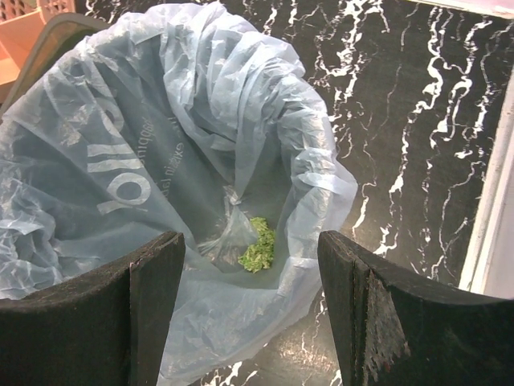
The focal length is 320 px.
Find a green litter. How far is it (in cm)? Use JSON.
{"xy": [258, 257], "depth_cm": 43.4}
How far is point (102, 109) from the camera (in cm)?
25.3
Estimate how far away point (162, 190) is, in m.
0.36
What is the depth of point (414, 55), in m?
0.48
